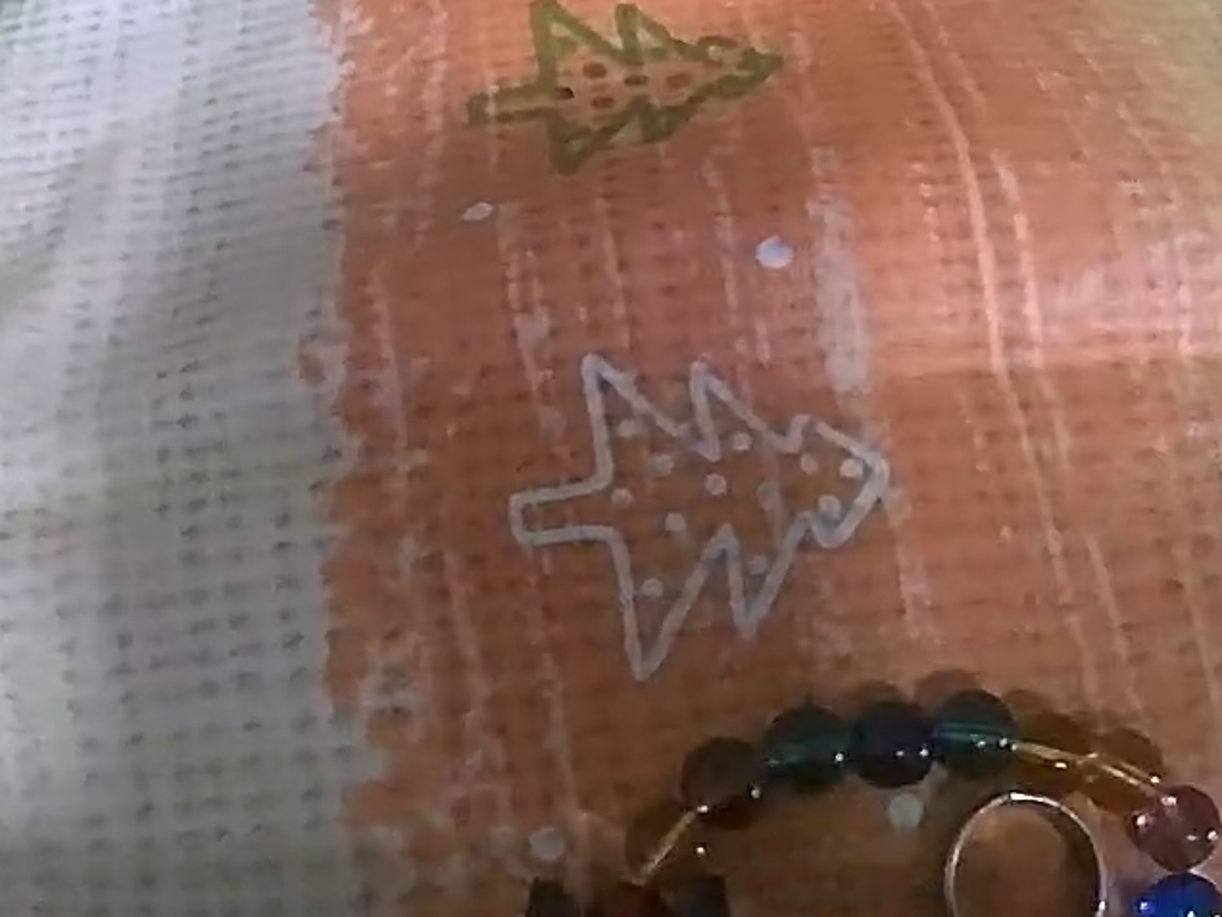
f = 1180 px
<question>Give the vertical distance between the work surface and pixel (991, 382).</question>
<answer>About 0.0 centimetres</answer>
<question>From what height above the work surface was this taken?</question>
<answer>About 12.5 centimetres</answer>
